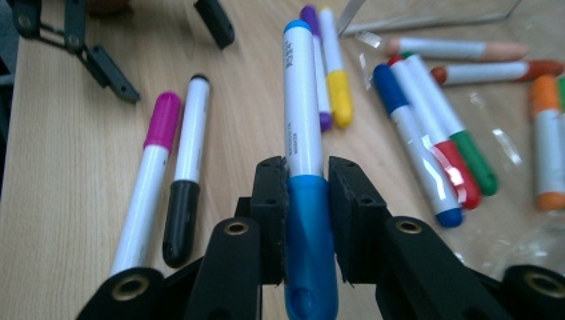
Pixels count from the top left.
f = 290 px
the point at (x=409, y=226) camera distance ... 72 millimetres
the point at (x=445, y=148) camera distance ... 196 millimetres
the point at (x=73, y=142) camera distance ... 190 millimetres
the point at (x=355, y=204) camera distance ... 77 millimetres
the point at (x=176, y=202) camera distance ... 161 millimetres
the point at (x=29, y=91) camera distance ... 206 millimetres
